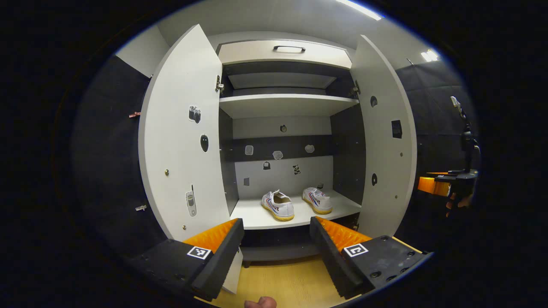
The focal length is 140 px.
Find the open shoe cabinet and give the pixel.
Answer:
(284,106)

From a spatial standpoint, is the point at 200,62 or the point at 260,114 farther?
the point at 260,114

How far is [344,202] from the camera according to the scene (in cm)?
47.8

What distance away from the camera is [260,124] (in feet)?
2.08

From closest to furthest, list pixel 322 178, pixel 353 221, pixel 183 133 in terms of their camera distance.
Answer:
pixel 183 133 → pixel 353 221 → pixel 322 178

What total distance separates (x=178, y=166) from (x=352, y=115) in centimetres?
57.7

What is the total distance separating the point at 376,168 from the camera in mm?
336

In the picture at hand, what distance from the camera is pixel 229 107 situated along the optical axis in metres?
0.45

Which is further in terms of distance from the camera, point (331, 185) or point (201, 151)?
point (331, 185)

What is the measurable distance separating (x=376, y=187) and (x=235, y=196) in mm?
562

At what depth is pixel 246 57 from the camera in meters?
0.35

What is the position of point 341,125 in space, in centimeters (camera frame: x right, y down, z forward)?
(30.5, -15.8, 55.3)

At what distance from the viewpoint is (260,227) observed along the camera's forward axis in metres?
0.38

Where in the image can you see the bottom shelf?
(257, 218)

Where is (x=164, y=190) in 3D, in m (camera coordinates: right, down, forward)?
(-0.138, 0.049, 0.125)

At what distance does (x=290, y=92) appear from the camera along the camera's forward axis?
2.101 feet

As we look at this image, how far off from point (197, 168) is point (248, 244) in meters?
0.50

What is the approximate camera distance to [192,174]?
0.21m

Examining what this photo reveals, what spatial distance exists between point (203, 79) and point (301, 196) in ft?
2.12

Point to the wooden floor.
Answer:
[287,286]
